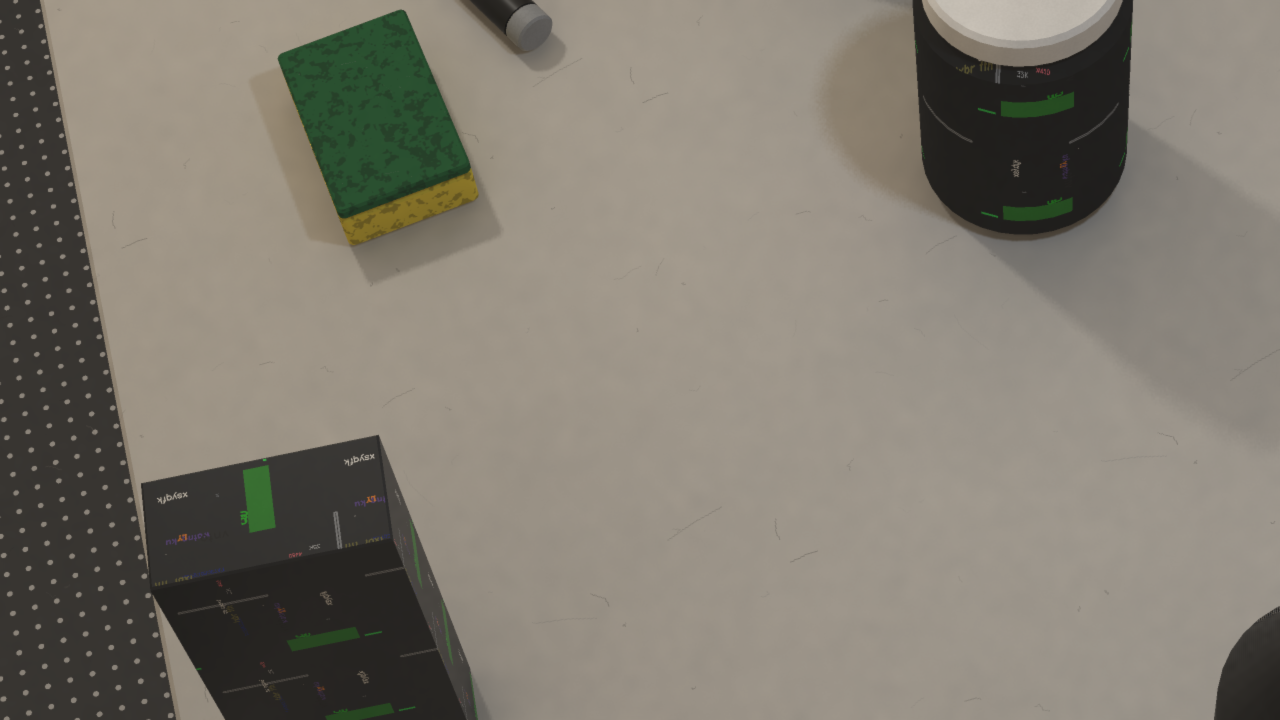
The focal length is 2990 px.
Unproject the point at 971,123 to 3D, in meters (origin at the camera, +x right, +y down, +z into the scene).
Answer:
(0.125, -0.089, 1.124)

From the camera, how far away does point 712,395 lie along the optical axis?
1.164 m

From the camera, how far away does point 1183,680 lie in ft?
3.546

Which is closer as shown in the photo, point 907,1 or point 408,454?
point 408,454

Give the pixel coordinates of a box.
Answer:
(305,589)

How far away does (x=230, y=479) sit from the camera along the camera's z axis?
0.959 meters

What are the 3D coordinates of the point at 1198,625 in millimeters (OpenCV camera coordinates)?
(204, 97, 1091)

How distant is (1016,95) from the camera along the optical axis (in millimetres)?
1098

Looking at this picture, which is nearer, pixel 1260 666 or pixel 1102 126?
pixel 1260 666

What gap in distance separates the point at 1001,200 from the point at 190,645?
374 millimetres

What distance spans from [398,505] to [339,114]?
0.288 meters

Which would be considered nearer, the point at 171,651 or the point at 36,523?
the point at 171,651

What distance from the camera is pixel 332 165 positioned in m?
1.209

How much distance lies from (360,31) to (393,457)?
19.1cm

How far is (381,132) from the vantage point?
3.984 ft

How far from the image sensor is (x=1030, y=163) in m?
1.136

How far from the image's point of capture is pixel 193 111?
1.265 meters

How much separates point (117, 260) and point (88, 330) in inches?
34.28
